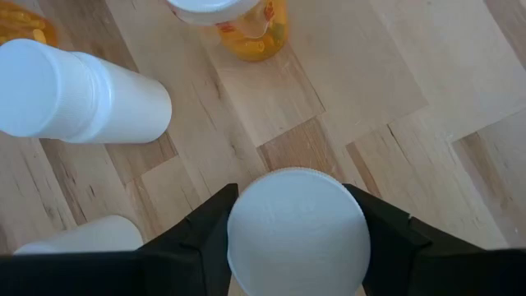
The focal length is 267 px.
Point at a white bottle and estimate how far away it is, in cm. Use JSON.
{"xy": [83, 94], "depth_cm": 10.1}
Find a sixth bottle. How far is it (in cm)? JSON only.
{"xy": [296, 226], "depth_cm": 8.0}
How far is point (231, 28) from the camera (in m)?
0.101
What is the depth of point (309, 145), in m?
0.146
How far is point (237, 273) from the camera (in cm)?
8.1
